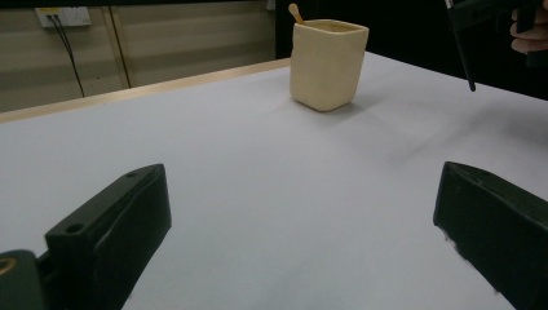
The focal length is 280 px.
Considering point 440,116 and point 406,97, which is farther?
point 406,97

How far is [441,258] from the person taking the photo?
8.28 inches

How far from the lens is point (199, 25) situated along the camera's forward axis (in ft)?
4.90

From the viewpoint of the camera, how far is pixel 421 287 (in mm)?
190

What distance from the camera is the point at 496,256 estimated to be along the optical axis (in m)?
0.08

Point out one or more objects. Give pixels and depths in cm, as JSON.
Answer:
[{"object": "cup", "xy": [326, 62], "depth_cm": 36.2}]

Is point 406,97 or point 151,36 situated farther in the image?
point 151,36

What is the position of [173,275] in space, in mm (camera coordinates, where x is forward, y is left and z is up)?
(189, 68, -81)

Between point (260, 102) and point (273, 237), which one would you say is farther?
point (260, 102)

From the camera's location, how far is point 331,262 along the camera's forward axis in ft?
0.67

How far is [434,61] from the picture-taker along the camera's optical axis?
3.058 ft

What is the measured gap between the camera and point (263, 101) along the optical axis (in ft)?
1.40

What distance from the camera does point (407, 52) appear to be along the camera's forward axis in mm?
1009

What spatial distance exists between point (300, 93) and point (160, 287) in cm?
31.0

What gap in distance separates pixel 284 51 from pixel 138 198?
5.044ft

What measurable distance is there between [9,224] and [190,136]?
0.582 ft

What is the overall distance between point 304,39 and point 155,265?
0.31m

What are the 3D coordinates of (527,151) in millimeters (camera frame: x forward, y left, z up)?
(344, -314, 5)
